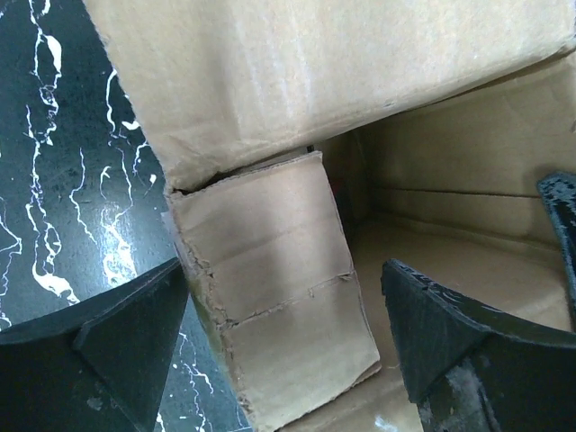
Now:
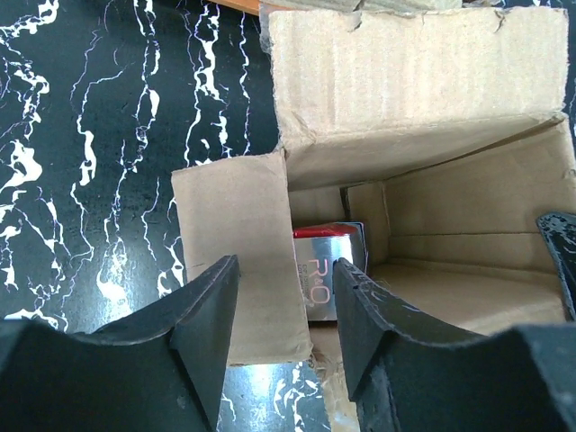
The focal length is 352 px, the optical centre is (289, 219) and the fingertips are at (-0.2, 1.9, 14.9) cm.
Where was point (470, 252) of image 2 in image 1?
[459, 214]
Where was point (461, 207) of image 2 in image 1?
[446, 160]
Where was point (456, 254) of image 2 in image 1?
[444, 215]
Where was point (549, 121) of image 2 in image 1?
[556, 53]
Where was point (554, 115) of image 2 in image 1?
[564, 45]
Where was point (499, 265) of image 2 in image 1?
[491, 231]
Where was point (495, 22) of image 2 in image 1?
out of view
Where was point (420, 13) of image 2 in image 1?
out of view
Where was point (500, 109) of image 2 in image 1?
[486, 57]
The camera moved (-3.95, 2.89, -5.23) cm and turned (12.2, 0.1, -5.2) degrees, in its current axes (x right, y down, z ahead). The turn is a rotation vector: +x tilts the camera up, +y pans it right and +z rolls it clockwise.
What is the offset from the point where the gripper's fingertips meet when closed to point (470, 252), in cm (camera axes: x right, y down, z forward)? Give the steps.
Same point in image 1: (459, 214)
Lens distortion: small
With the camera's turn undone = (459, 214) rotated by (-12.2, -0.1, 5.2) degrees = (459, 306)
Parallax in y = 306 - 252 = 54 px
Pixels from centre = 306 - 219 = 87 px
Depth = (focal length · move down - pixels from centre · move ahead) / parallax = (352 · 2.89 - 87 · (-5.23)) / 54 = (1017.28 - (-455.01)) / 54 = 1472.29 / 54 = 27.3 cm
Right of the camera = (x - centre x) · depth / focal length = (470 - 289) · 27.3 / 352 = 14.0 cm
Down from the camera = (y - centre y) · depth / focal length = (252 - 219) · 27.3 / 352 = 2.6 cm
From the fingertips = (right, down, depth) - fingertips = (14.0, 2.6, 27.3) - (-0.2, 1.9, 14.9) = (14.2, 0.7, 12.4) cm
Is that point where the fingertips would close? no
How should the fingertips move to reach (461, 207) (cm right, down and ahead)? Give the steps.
Same point in image 1: (446, 160)
Lens distortion: small
With the camera's turn undone = (446, 160) rotated by (-12.2, -0.1, 5.2) degrees = (445, 250)
Parallax in y = 250 - 207 = 43 px
Pixels from centre = 250 - 219 = 31 px
Depth = (focal length · move down - pixels from centre · move ahead) / parallax = (352 · 2.89 - 31 · (-5.23)) / 43 = (1017.28 - (-162.13)) / 43 = 1179.41 / 43 = 27.4 cm
Right of the camera = (x - centre x) · depth / focal length = (461 - 289) · 27.4 / 352 = 13.4 cm
Down from the camera = (y - centre y) · depth / focal length = (207 - 219) · 27.4 / 352 = -0.9 cm
From the fingertips = (right, down, depth) - fingertips = (13.4, -0.9, 27.4) - (-0.2, 1.9, 14.9) = (13.6, -2.8, 12.5) cm
Is that point where the fingertips would close? no
